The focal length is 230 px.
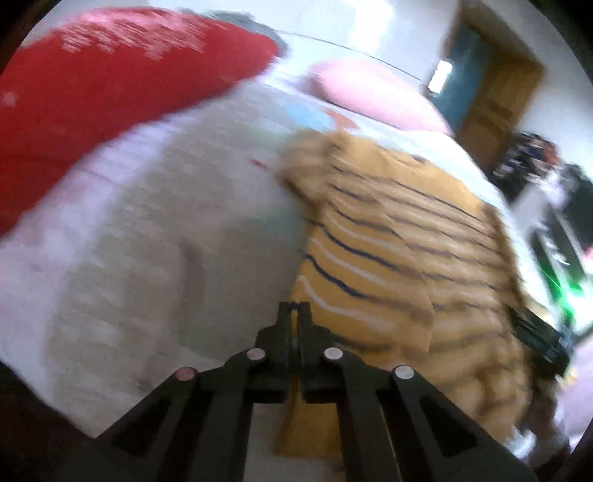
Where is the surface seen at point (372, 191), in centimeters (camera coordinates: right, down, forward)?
(9.9, -7.1, 26.8)

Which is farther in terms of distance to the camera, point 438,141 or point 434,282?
point 438,141

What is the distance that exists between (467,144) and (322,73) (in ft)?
9.371

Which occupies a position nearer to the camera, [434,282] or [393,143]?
[434,282]

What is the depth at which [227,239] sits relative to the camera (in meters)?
0.180

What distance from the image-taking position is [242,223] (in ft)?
0.639

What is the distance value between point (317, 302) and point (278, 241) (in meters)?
0.064

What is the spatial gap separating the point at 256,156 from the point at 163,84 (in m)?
0.190

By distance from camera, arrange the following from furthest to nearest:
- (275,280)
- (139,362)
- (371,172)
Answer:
(371,172) > (275,280) > (139,362)

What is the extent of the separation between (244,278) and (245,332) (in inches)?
1.63

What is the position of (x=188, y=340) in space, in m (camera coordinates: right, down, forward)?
(-0.065, 0.057, 0.122)

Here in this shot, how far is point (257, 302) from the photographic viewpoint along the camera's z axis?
0.152 m

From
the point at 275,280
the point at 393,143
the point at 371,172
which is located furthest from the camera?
the point at 393,143

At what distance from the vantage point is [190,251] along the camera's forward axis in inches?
6.42

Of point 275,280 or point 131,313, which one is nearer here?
point 131,313

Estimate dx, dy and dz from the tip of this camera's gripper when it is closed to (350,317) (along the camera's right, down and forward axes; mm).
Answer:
(39, 14, 20)

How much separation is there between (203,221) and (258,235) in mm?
50

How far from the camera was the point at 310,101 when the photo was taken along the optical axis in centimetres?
46.4

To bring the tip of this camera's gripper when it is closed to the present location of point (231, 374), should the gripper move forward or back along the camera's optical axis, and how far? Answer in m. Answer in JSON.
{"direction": "back", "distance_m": 0.065}

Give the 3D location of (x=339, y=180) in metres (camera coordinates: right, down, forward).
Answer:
(0.054, -0.081, 0.260)

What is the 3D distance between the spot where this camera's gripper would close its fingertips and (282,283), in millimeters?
39

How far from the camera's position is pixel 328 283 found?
167 mm

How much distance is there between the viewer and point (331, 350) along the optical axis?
3.08 inches

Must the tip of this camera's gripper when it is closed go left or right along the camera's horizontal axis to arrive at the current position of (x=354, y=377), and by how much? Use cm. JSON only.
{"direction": "right", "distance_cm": 2.0}

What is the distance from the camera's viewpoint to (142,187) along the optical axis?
19.0 centimetres

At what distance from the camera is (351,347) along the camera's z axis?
0.455 ft

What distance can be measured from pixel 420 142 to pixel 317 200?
1.656 ft
